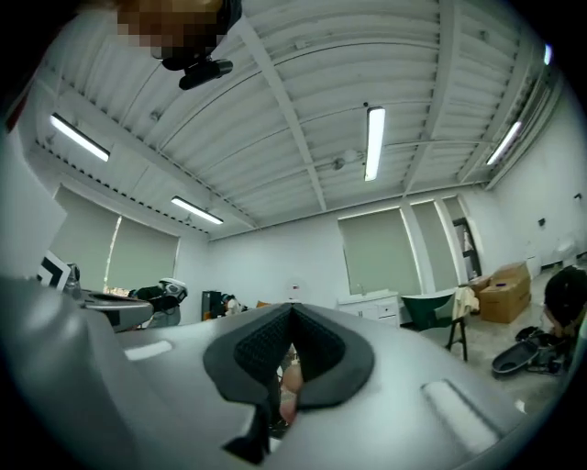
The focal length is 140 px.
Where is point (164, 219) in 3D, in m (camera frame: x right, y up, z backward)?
(-3.296, 0.370, -2.801)

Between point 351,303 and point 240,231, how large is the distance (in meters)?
3.198

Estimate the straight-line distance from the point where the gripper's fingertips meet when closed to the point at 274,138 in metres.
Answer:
1.967

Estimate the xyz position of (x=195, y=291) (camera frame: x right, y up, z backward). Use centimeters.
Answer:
(-280.5, -166.1, -336.4)

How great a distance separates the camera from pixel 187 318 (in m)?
2.872

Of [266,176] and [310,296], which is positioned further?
[310,296]

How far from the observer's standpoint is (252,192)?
2.550 meters

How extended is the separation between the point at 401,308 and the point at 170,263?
543.9cm

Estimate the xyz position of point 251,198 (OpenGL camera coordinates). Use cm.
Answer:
(-84.3, 73.2, -274.3)

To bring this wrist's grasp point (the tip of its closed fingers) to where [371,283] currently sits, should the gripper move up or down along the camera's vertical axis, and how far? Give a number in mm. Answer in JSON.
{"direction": "down", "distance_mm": 945}

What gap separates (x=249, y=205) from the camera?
2939 millimetres

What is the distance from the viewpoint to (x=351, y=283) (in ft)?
8.622

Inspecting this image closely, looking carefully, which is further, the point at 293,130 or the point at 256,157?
the point at 256,157

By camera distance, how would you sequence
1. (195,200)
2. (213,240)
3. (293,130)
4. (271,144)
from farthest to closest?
(213,240)
(195,200)
(271,144)
(293,130)

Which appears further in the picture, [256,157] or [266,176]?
[266,176]

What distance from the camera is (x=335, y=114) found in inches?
50.91

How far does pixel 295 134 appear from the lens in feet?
4.488

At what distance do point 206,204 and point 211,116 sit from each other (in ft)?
5.530

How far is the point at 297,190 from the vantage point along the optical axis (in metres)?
2.645

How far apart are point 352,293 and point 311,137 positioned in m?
2.831

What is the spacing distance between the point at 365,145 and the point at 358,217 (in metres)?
1.656

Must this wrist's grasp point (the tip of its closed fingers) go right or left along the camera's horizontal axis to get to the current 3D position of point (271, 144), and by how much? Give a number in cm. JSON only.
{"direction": "left", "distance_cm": 27.0}

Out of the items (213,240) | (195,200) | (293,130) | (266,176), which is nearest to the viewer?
(293,130)

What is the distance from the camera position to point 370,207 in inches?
116.38

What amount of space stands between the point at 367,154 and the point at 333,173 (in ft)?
2.594

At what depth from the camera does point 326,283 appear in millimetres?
2752

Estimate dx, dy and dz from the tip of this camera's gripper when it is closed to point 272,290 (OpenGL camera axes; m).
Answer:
(-0.450, -1.252, -2.946)
